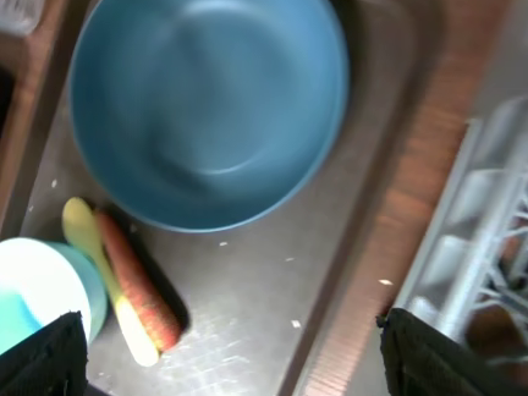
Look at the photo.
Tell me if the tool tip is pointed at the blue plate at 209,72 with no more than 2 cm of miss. nope
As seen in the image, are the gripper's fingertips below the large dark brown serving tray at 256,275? yep
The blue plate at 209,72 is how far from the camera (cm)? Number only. 32
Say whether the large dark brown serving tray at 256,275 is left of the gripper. nope
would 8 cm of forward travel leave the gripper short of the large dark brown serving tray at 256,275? yep
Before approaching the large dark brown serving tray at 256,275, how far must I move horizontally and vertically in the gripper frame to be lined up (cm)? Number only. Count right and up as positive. [2, -12]
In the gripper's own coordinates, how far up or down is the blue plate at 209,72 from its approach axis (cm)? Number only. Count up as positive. 3
